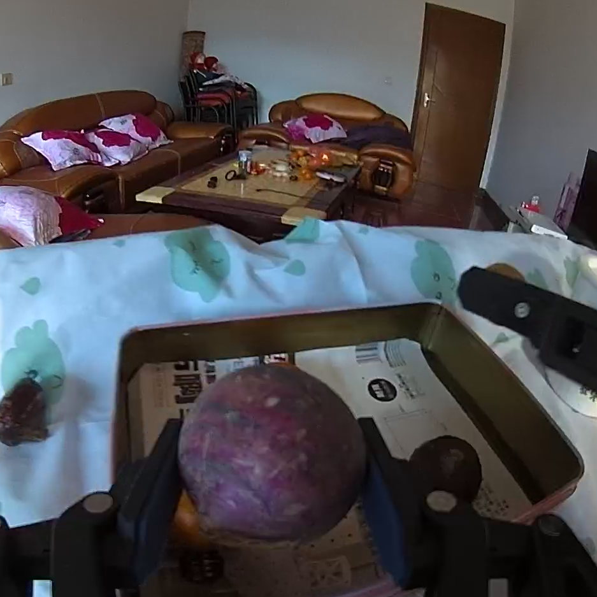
the purple round fruit depth estimate ... 0.082 metres
the purple round fruit_width ... 0.046 metres
